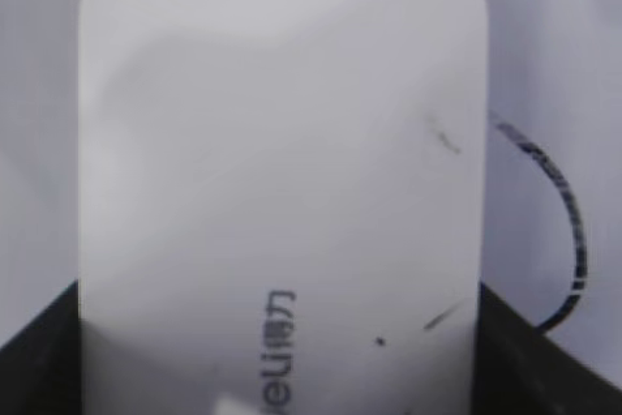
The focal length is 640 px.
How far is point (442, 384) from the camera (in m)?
0.098
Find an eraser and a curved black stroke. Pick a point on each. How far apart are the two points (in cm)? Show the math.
Eraser: pixel (279, 217), depth ≈ 9.6 cm
Curved black stroke: pixel (579, 236), depth ≈ 14.1 cm
Offset across the image ≈ 6.6 cm
Depth offset = 14.1 − 9.6 = 4.5 cm
Straight-line distance = √(offset across the image² + depth offset²) = √(6.6² + 4.5²) = 8.0 cm
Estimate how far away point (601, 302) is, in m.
0.143
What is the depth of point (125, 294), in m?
0.097
